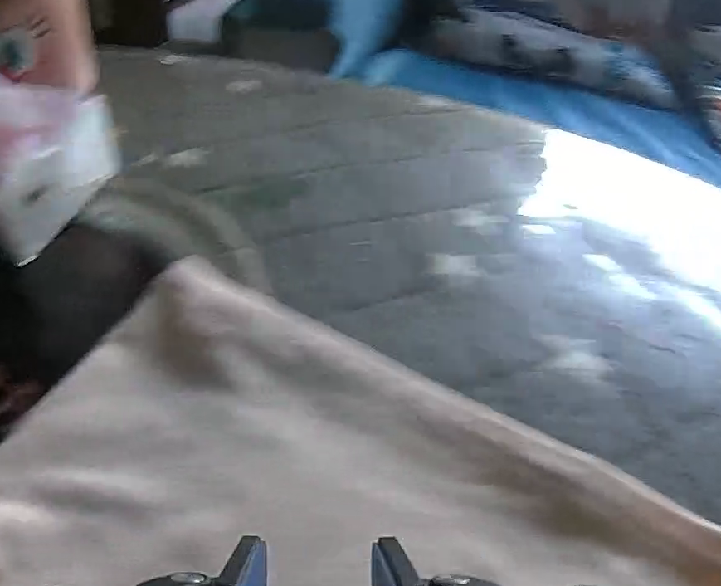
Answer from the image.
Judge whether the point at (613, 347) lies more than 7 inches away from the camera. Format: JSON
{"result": true}
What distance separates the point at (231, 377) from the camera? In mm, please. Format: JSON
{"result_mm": 229}
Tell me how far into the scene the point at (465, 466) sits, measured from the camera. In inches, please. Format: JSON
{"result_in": 8.0}
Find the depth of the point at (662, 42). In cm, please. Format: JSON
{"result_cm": 141.6}
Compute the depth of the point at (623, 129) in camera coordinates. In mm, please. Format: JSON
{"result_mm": 1179}
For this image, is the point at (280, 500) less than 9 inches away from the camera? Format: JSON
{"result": true}
